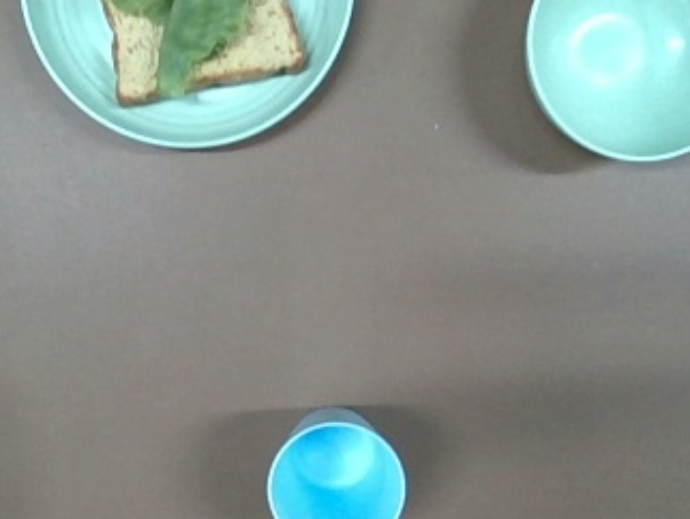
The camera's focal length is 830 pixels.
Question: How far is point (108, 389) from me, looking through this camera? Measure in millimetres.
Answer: 528

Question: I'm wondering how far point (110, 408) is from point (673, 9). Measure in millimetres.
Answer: 427

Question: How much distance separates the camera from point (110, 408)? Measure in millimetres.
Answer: 529

